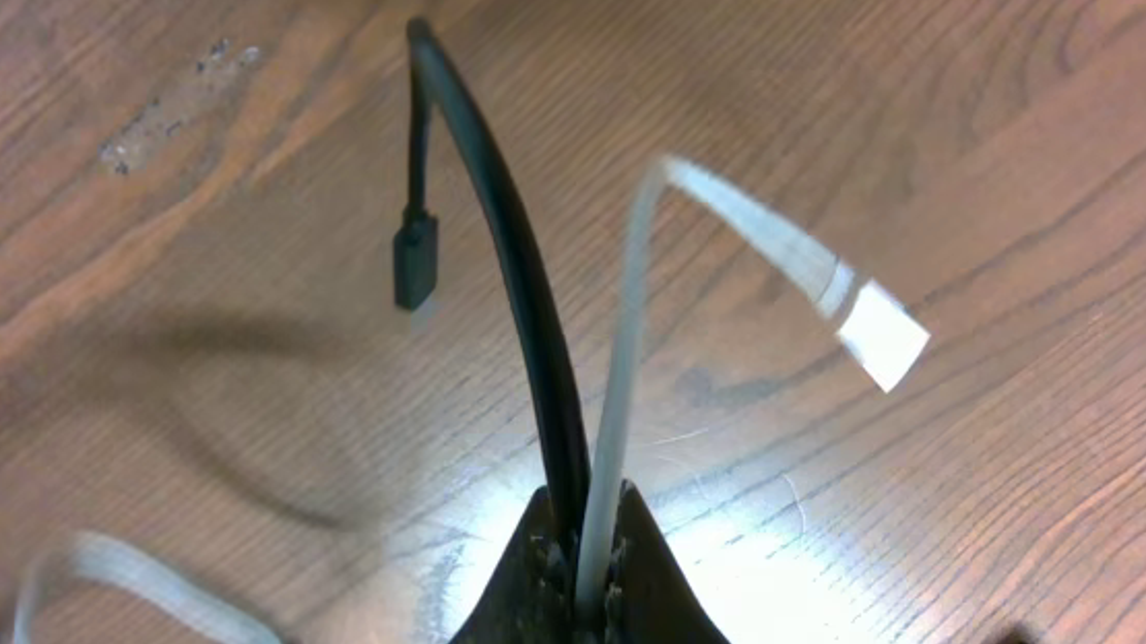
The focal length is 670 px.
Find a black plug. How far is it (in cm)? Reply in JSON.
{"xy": [418, 236], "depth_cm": 29.2}
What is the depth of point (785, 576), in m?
0.314
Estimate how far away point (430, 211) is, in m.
0.291
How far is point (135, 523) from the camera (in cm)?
30.1
